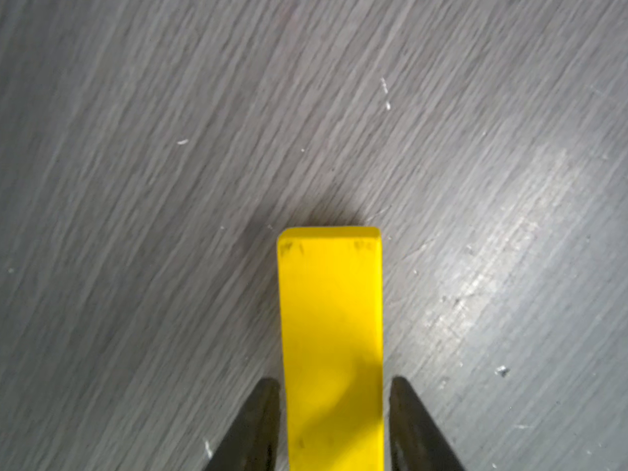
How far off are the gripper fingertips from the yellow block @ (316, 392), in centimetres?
0.8
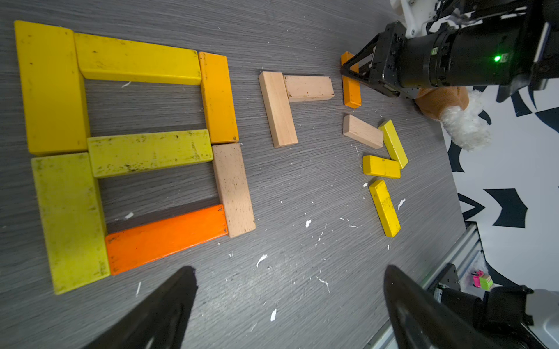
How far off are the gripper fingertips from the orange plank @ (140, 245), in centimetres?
13.2
